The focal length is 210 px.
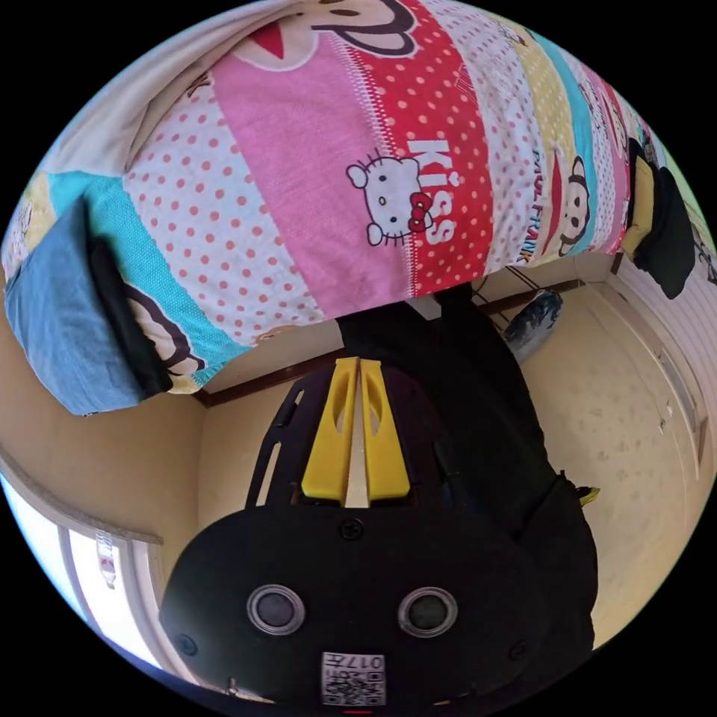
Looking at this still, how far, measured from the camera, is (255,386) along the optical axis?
1076 mm

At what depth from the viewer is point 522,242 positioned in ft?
0.68

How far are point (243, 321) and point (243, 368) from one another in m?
0.97

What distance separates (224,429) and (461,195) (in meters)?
1.28

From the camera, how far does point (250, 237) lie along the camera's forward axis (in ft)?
0.46

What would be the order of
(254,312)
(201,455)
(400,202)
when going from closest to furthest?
(400,202)
(254,312)
(201,455)

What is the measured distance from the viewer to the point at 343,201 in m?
0.14

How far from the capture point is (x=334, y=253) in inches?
6.78

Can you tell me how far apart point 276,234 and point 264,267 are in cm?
3.2

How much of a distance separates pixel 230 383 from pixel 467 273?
1.26 metres

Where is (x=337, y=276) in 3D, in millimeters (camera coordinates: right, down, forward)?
(-24, -88, 193)

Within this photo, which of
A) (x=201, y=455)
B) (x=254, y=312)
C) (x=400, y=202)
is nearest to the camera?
(x=400, y=202)

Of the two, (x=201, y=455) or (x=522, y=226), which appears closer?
(x=522, y=226)

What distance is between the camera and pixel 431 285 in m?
0.24

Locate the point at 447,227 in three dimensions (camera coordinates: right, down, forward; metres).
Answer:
(0.085, -0.140, 0.173)

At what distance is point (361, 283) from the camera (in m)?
0.21

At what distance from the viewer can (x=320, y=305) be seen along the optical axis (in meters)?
0.22

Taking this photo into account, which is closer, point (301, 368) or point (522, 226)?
point (522, 226)

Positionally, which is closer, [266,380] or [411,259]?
[411,259]

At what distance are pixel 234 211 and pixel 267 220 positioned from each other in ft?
0.10

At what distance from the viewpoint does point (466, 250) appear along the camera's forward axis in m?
0.20

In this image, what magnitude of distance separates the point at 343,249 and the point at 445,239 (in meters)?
0.11

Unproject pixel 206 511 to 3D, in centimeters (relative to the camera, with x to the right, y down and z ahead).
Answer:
(-77.1, 71.5, 70.9)
